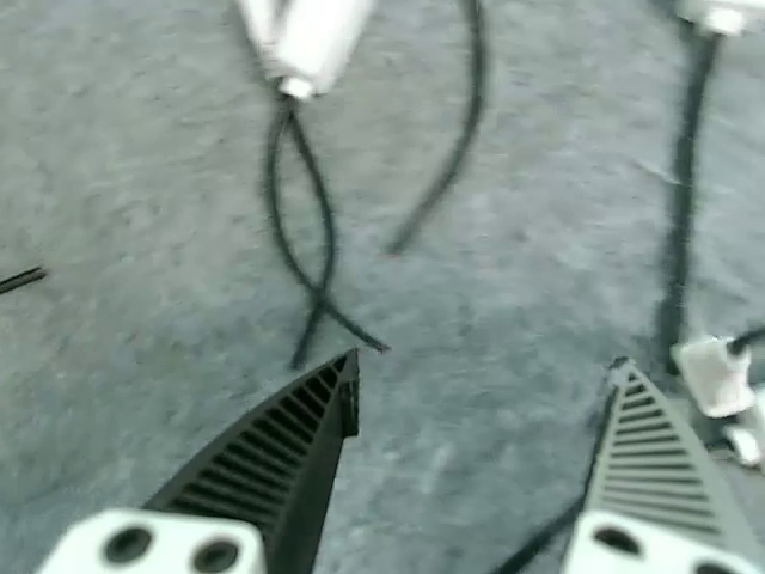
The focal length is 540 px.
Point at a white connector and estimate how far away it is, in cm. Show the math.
Position in the image: (715, 376)
Edges: (706, 338), (729, 415)
Apparent size = √((729 - 706)² + (415 - 338)²) = 80 px
Actual size ≈ 2.6 cm
Depth = focal length × actual size / apparent size = 540 × 2.6 / 80 = 17.6 cm
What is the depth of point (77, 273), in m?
0.240
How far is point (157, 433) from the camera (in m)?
0.220
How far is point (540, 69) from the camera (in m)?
0.216
